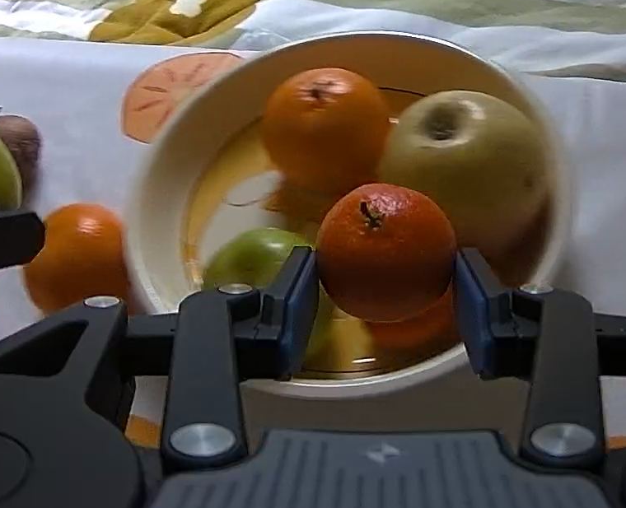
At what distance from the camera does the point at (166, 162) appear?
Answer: 0.296m
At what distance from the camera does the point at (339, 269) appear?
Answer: 0.136m
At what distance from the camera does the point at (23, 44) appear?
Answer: 0.440m
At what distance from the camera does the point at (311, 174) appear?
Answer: 0.274m
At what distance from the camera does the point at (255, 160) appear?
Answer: 0.314m
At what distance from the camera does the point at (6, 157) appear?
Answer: 0.183m
